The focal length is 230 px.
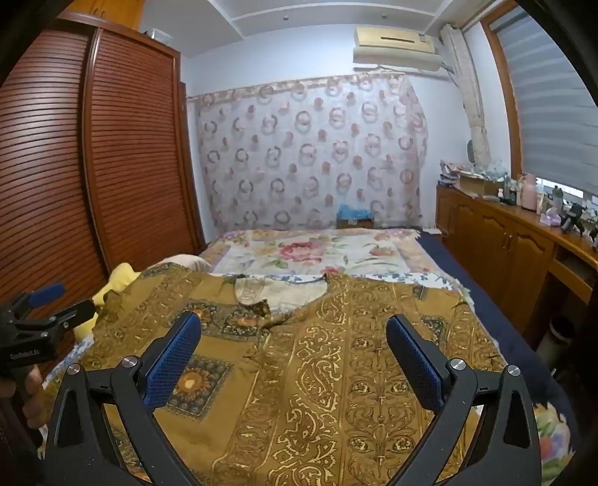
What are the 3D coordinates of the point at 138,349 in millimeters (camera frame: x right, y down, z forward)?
(-236, 156, 270)

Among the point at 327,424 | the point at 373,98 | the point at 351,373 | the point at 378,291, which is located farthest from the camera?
the point at 373,98

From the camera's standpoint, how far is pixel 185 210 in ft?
4.28

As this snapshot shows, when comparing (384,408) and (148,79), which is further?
(148,79)

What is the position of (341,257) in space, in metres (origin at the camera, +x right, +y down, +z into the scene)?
(0.253, 0.050, 1.177)

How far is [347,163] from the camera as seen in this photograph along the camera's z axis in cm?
198.3

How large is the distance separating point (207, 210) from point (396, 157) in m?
1.97

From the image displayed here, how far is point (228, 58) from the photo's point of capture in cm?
170.2

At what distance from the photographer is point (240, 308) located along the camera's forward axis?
371 mm

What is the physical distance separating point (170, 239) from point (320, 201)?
1421mm

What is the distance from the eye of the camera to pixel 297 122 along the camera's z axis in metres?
1.90

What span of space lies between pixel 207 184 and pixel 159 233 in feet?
4.29

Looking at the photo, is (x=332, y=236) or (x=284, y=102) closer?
(x=332, y=236)

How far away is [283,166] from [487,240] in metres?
1.83

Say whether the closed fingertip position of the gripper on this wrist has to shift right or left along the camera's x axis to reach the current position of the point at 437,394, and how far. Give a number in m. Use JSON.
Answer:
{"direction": "right", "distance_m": 0.046}

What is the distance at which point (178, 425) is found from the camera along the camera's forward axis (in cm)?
16.7

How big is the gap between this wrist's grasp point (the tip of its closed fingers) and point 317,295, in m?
0.28

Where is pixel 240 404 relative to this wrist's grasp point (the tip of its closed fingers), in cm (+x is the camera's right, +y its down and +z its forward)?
(-5.7, 13.0, 7.0)

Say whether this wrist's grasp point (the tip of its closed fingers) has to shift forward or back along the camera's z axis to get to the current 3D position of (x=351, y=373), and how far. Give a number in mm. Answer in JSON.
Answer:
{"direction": "forward", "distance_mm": 97}

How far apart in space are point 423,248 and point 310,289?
1.03 meters

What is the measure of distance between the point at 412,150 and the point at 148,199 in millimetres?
2115

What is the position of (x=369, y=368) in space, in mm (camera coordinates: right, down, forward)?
(89, 139, 230)

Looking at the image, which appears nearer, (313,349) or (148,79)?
(313,349)

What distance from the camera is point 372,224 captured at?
6.183ft

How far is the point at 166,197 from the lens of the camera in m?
1.11

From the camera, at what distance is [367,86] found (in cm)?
165.5

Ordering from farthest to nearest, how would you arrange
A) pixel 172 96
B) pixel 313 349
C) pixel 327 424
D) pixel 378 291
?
pixel 172 96 > pixel 378 291 > pixel 313 349 > pixel 327 424
